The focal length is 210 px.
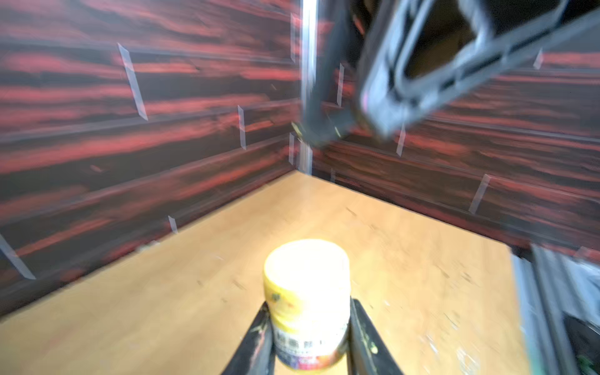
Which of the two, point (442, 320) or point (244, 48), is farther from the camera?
point (244, 48)

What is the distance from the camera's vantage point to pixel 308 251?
8.5cm

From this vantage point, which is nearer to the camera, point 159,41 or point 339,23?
point 339,23

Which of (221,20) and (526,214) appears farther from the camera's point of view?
(526,214)

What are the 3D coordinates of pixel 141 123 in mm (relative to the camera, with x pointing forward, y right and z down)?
(401, -318, -119)

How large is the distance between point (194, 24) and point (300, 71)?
370 millimetres

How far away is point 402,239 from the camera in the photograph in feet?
1.77

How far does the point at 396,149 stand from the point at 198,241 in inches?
23.60

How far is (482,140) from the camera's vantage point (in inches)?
20.48

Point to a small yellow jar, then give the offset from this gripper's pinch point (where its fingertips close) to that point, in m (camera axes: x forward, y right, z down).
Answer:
(307, 292), offset (-0.028, 0.000, -0.020)

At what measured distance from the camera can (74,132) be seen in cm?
33.5

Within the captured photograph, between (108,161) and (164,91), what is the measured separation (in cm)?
15.9

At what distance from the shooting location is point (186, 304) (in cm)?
36.6

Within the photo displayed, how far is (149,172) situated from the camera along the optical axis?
17.35 inches

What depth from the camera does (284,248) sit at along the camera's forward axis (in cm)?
8.6

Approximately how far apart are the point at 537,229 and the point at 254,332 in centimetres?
73.4

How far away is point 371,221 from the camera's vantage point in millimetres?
595

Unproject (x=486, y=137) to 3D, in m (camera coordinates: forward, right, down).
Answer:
(0.514, 0.437, -0.120)
